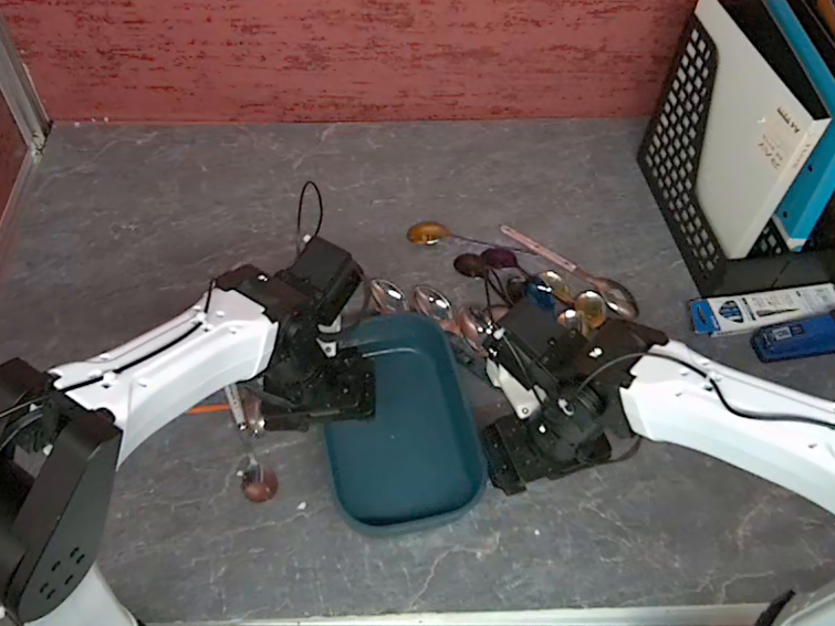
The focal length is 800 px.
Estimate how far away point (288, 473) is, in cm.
89.4
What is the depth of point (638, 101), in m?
1.22
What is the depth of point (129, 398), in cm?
49.6
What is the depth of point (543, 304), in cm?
102.0
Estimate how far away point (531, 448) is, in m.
0.76
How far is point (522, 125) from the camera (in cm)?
124.2
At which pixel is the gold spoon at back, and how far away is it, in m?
(432, 232), 1.113 m
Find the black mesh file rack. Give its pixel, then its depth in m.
(680, 156), 1.067 m
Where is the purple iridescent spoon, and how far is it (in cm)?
(493, 258), 107.7 cm
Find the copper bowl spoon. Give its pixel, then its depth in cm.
(260, 483), 86.5 cm
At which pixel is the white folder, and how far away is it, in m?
(758, 128), 0.872 m
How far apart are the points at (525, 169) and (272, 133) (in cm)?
38.8
